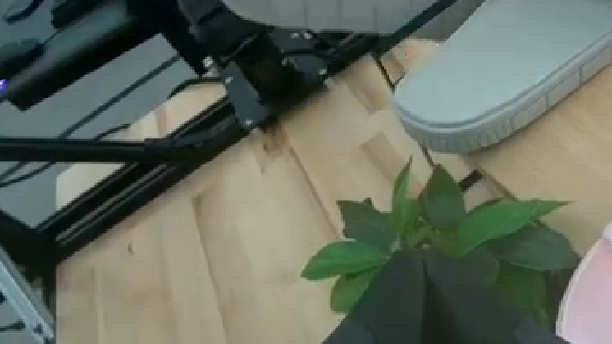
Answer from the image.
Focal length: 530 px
> what is distance of the spot at pixel <391, 149> to the camera
No need to be exact.
54 centimetres
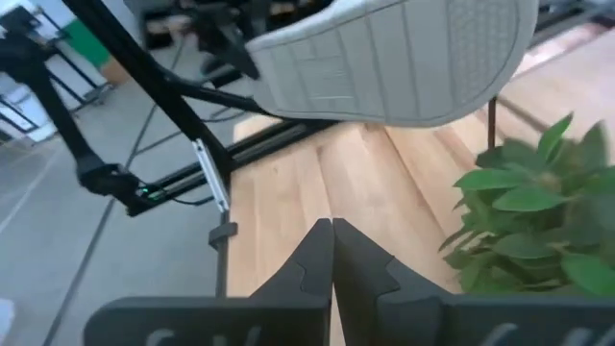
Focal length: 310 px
> what is distance of the spot at pixel <435, 165> to the camera
No need to be exact.
48 centimetres
